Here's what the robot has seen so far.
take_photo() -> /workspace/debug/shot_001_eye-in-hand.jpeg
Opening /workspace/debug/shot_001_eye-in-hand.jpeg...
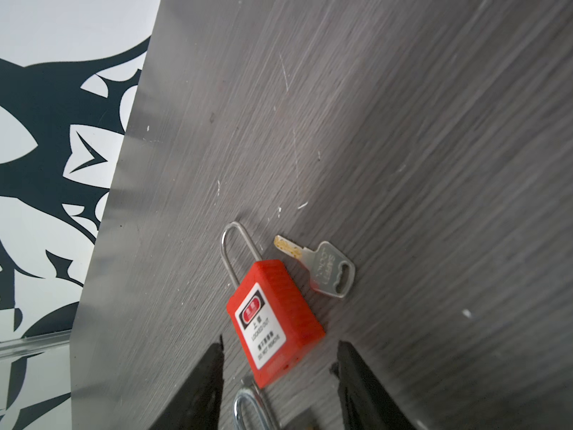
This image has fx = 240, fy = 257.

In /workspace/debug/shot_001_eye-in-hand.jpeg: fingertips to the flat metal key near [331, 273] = Right 3 cm / up 1 cm / forward 3 cm.
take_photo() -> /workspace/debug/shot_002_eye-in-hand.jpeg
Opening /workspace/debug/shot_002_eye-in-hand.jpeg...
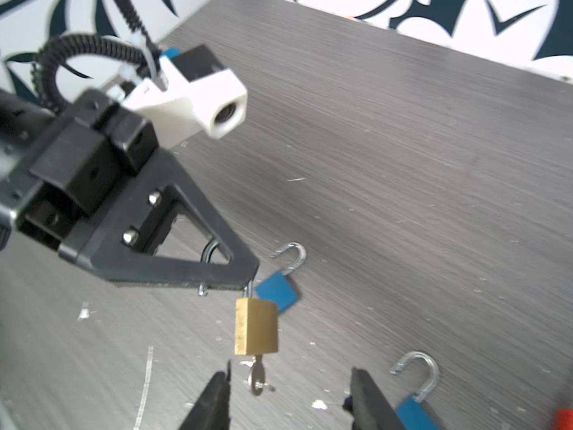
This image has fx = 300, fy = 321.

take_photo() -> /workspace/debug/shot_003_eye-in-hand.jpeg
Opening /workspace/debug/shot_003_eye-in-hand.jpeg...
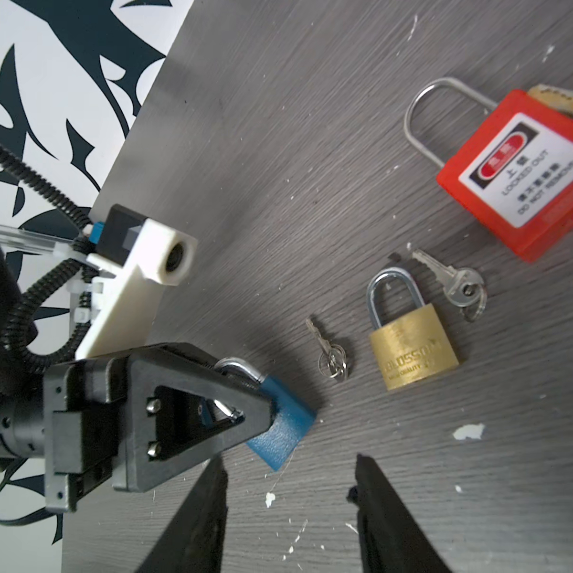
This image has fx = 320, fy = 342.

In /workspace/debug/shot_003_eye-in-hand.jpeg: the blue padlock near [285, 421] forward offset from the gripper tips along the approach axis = 6 cm.
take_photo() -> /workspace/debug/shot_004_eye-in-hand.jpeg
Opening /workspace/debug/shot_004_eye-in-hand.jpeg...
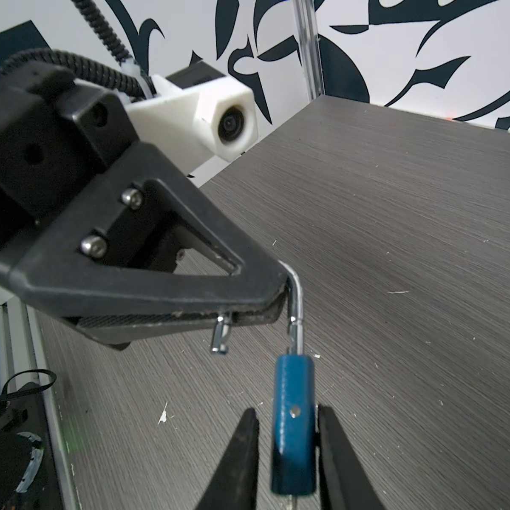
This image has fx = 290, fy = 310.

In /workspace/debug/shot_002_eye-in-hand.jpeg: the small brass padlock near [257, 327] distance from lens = 16 cm.
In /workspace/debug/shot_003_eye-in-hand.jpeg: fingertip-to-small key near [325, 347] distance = 10 cm.
